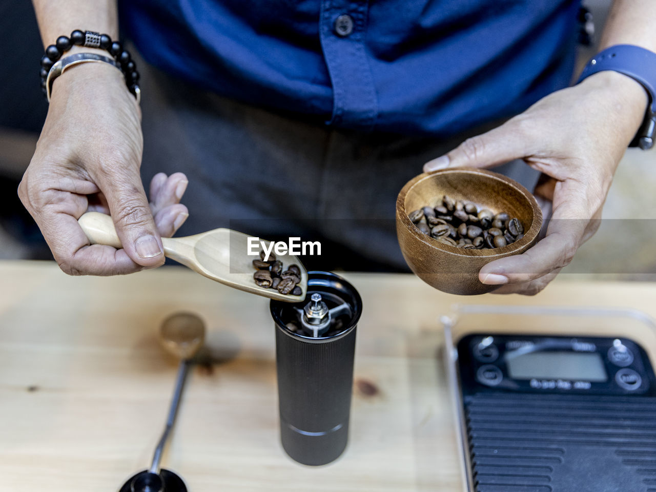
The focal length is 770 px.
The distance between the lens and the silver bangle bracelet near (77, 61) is 535 millimetres.
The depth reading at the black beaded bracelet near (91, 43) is 545 millimetres.
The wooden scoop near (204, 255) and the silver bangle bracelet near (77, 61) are 171 millimetres apart.
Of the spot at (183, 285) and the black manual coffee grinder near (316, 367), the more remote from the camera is the spot at (183, 285).
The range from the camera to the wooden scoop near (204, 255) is 487 millimetres.
